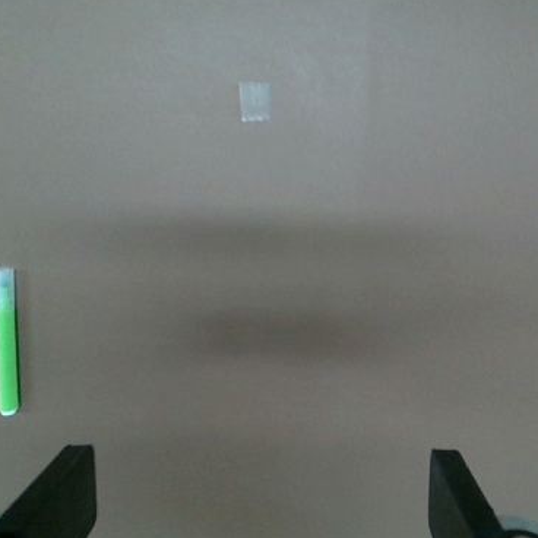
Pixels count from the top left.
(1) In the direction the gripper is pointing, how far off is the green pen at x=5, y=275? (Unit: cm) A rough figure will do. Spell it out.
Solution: Thirty-two centimetres
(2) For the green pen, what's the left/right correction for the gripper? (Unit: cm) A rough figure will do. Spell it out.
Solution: Twenty-four centimetres left
